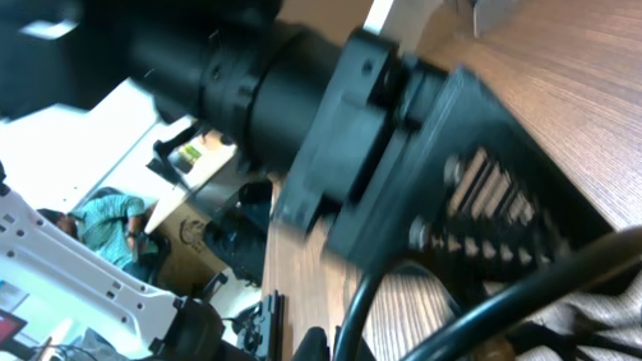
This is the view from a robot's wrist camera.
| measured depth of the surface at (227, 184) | 2.451 metres |
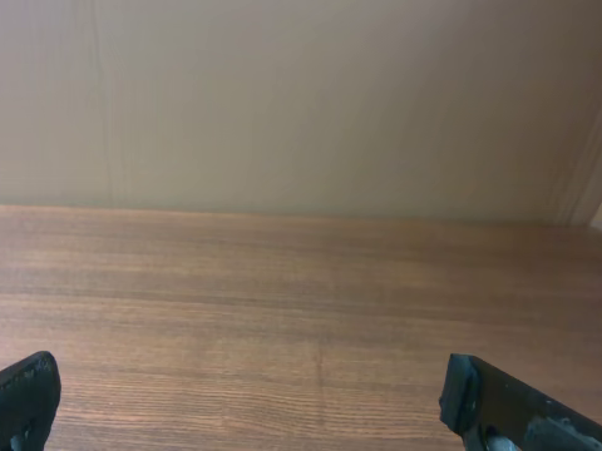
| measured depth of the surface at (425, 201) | 0.655 metres |
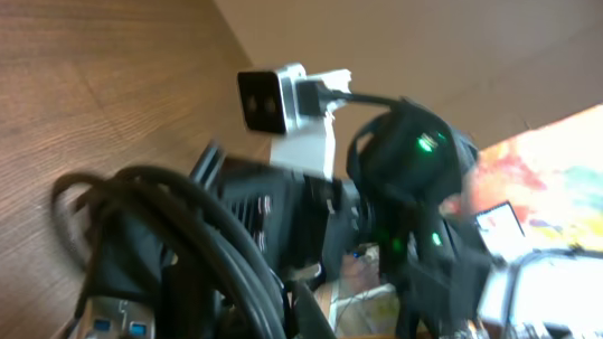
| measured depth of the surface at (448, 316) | 0.270 metres |
